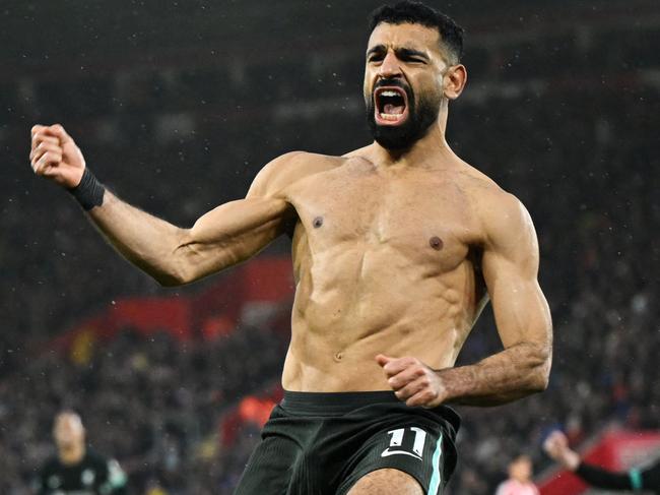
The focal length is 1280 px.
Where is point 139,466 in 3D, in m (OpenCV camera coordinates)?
(-2.27, 2.61, 15.25)

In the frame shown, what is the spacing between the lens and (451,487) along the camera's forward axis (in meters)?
13.9

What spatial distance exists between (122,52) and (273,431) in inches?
777

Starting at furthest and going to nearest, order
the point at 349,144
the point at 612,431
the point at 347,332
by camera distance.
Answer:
the point at 349,144 > the point at 612,431 > the point at 347,332

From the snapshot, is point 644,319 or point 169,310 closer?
point 644,319

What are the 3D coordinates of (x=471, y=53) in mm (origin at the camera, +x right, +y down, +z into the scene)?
(2489, -3408, 22453)

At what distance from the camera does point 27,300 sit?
22359mm

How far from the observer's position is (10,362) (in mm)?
21234

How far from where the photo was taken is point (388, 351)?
4094mm

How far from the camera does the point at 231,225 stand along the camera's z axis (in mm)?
4410

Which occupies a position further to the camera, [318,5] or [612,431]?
[318,5]

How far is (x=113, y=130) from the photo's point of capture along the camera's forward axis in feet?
83.6

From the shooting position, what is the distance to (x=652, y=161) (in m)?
19.9

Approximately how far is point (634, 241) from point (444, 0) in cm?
459

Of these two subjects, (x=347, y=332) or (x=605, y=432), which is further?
(x=605, y=432)

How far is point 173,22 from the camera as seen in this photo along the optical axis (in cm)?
2159

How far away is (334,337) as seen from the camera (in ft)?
13.6

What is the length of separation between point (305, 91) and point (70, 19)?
5.34m

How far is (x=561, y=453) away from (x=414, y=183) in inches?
152

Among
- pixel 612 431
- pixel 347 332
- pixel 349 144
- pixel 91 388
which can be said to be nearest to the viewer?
pixel 347 332

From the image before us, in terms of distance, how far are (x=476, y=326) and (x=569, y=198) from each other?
3.64 m

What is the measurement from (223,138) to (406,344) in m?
20.9

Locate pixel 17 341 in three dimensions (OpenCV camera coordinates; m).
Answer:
(-5.33, 1.59, 21.81)
